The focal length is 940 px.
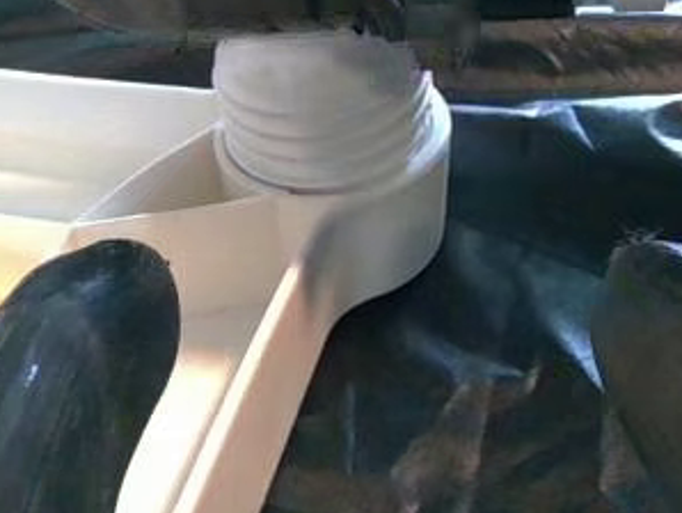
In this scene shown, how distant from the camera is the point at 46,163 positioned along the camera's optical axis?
0.725 ft

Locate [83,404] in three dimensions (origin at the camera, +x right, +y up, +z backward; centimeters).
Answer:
(-2.1, -1.2, -7.5)

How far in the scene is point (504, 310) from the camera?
19.9 centimetres

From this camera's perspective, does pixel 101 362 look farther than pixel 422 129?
No

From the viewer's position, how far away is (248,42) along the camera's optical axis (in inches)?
6.61

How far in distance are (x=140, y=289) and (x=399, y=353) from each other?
4.25 inches

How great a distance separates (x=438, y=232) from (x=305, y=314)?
42mm

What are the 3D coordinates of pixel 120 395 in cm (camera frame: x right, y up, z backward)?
(-2.0, -1.2, -8.4)

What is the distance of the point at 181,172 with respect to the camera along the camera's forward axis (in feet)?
0.626

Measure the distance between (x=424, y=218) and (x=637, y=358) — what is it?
0.104 m

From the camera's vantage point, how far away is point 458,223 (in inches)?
8.54

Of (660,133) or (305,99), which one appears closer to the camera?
(305,99)

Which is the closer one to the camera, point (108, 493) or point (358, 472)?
point (108, 493)

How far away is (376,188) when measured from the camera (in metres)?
0.185

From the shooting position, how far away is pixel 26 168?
224 mm

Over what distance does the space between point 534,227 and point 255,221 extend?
0.222ft

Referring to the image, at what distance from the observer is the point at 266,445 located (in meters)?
0.168
